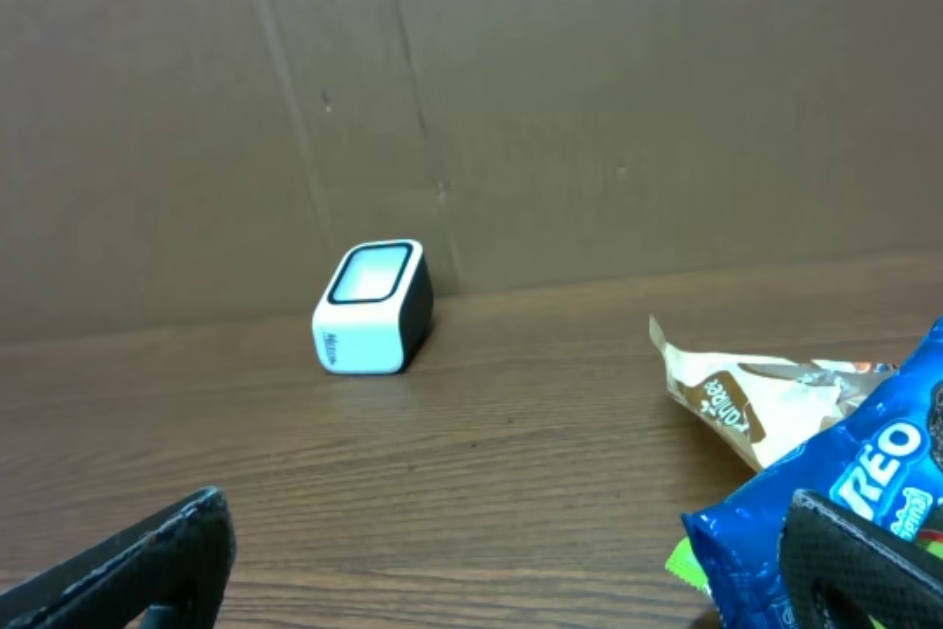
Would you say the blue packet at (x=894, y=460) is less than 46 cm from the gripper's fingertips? Yes
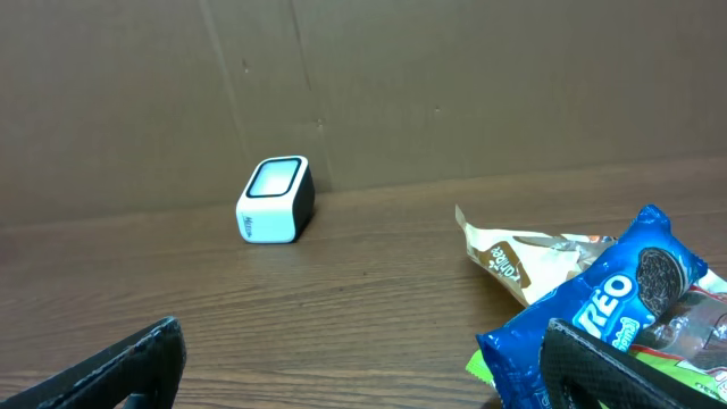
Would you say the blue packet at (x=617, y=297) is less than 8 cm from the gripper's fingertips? No
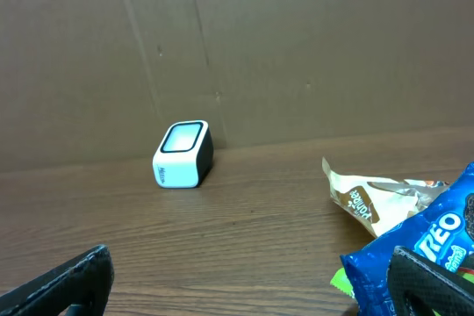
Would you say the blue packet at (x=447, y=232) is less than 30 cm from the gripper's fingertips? Yes
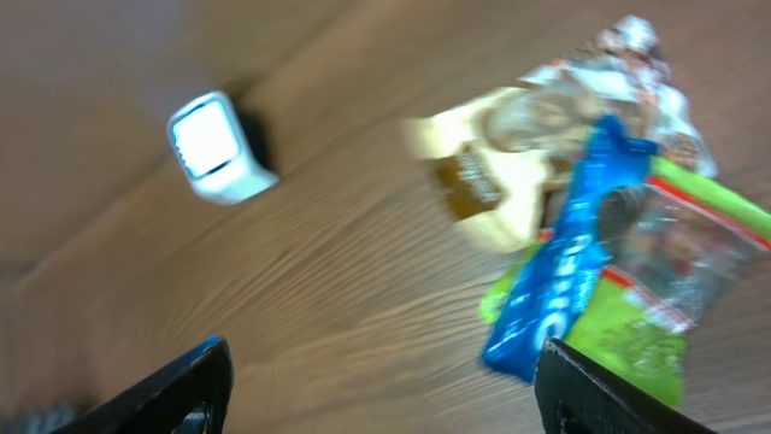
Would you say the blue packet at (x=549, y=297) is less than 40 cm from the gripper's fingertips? Yes
